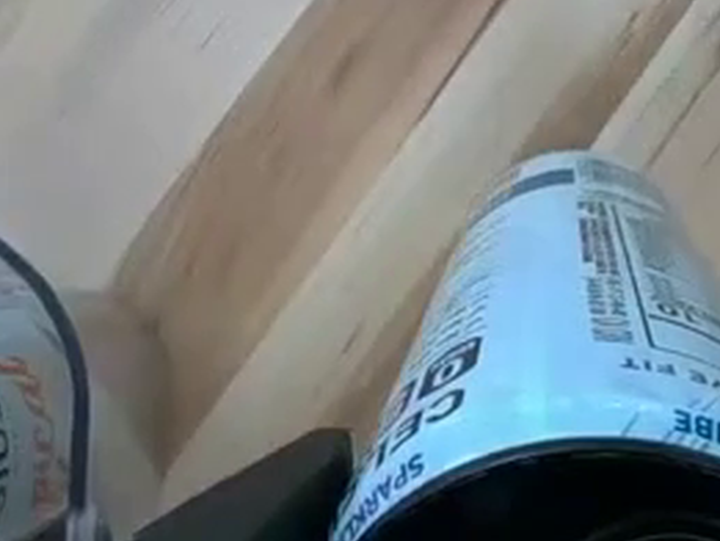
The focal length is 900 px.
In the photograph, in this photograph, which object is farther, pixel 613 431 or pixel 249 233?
pixel 249 233

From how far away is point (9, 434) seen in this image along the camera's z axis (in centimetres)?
15.5

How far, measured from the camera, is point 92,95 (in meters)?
0.260

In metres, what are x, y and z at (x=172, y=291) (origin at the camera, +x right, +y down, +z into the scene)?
(-0.050, 0.006, 0.257)

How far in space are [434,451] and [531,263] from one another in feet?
0.151

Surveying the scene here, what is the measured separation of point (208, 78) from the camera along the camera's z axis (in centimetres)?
25.9

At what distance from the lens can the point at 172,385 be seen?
0.256m

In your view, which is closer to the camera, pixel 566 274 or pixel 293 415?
pixel 566 274

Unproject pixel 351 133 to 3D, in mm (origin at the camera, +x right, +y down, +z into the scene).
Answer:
(-1, -38, 258)

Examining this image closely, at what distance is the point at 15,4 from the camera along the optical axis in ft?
0.859

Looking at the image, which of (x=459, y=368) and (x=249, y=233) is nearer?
(x=459, y=368)

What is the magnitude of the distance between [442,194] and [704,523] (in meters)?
0.191

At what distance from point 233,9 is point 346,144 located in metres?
0.048

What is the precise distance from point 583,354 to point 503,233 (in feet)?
0.208

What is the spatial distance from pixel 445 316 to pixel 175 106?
161 millimetres

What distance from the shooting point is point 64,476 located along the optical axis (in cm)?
17.8

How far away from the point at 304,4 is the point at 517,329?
186 mm

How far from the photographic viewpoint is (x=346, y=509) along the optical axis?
88 millimetres

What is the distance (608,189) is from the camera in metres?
0.158

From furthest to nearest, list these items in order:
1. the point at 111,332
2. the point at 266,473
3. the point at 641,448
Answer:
the point at 111,332
the point at 266,473
the point at 641,448

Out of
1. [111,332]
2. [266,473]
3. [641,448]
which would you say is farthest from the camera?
[111,332]

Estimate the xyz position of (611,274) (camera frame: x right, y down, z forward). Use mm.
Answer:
(31, 0, 107)

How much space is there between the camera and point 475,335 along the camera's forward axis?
0.326ft
